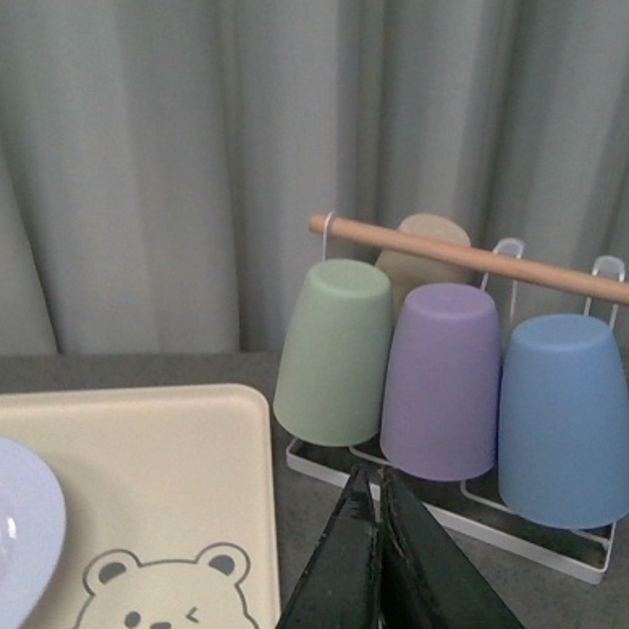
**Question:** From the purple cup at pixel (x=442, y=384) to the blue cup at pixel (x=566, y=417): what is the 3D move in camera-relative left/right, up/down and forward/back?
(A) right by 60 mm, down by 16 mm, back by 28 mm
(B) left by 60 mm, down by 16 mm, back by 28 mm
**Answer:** A

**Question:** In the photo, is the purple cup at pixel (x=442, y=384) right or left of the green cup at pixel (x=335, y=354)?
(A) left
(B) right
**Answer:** B

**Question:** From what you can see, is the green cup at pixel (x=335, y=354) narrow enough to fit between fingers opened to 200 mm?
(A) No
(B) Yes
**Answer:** B

